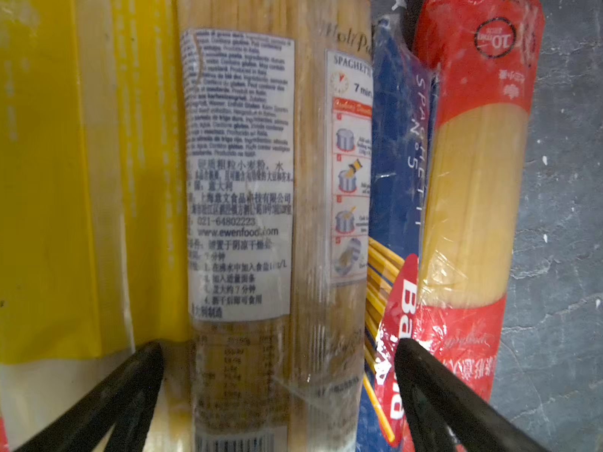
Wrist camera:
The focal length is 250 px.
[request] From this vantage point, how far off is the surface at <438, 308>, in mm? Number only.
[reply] 156
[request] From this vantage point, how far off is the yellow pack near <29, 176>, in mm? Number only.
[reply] 75
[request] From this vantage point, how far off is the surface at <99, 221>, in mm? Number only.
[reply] 78
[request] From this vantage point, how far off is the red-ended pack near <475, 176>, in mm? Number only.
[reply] 155
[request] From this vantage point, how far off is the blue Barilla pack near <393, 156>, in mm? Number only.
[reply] 113
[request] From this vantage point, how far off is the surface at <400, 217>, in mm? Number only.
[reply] 117
